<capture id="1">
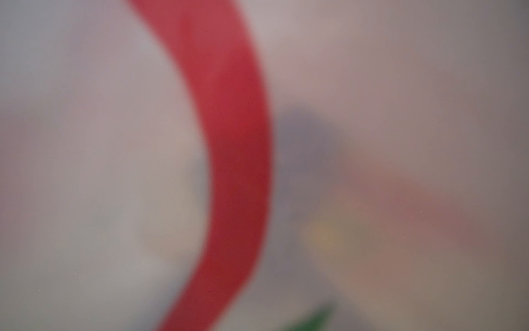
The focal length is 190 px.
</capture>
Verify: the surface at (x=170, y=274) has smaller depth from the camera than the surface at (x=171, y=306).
No.
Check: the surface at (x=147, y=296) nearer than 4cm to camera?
No.
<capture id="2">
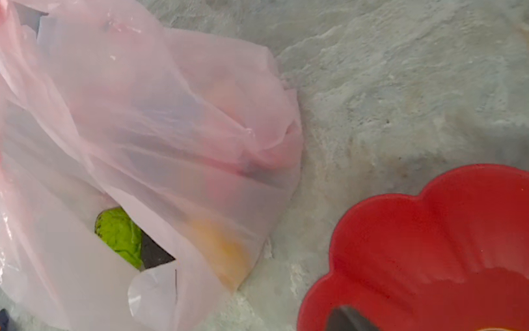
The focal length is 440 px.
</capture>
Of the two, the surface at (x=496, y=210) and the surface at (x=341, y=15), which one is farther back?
surface at (x=341, y=15)
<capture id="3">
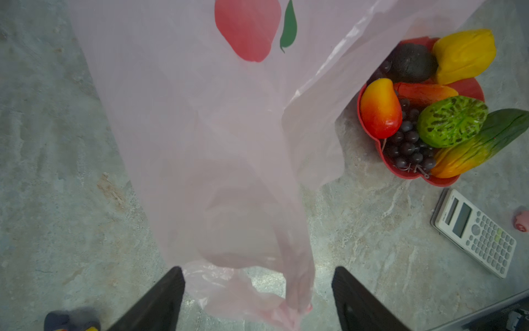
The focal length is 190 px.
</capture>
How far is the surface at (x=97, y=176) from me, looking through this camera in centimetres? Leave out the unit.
25.6
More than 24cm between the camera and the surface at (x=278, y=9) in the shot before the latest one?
Yes.
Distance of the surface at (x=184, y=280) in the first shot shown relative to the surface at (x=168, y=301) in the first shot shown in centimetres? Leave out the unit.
1.5
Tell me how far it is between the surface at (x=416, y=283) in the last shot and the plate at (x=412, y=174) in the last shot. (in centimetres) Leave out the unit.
18.7
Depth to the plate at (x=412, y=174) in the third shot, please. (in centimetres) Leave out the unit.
29.2
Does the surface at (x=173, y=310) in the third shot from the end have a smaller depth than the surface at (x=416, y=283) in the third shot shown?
Yes.
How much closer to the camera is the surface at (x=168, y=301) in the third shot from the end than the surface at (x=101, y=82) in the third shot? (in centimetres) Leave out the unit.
19.8
